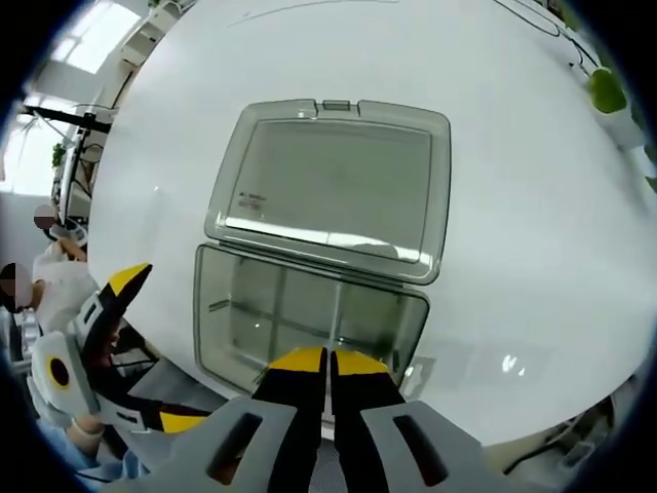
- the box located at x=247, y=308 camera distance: 7.2 in
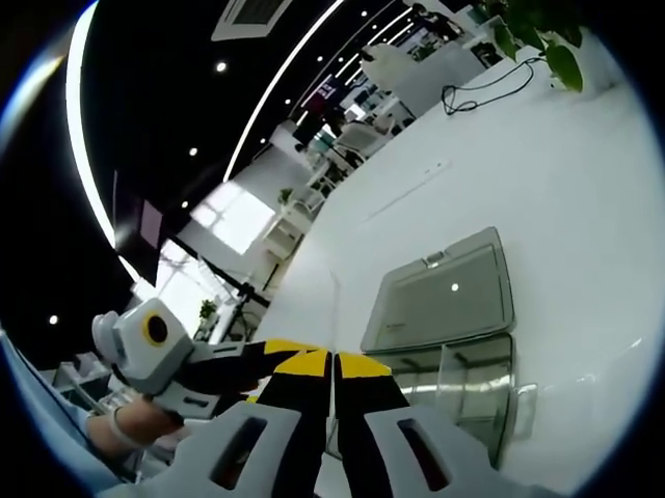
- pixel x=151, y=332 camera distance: 4.8 in
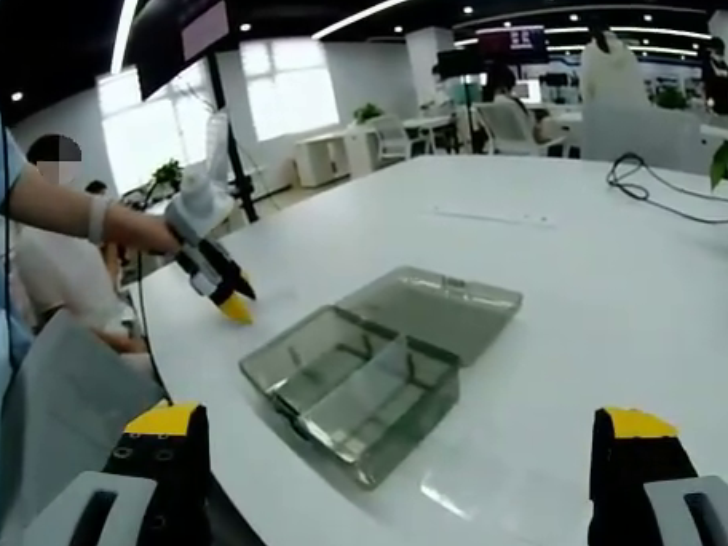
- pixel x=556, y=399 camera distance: 8.8 in
